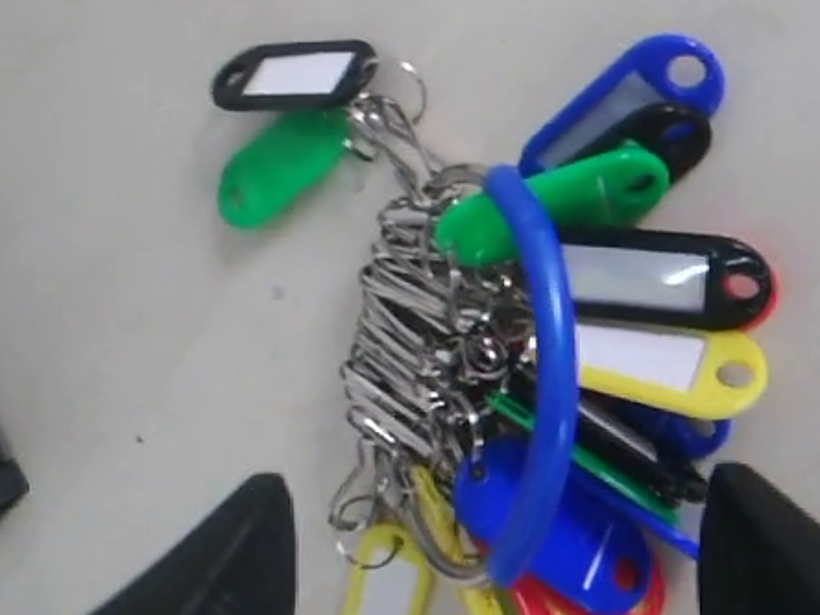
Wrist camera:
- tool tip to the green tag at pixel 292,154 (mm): 139
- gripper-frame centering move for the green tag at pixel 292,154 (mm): left: 50, up: 24
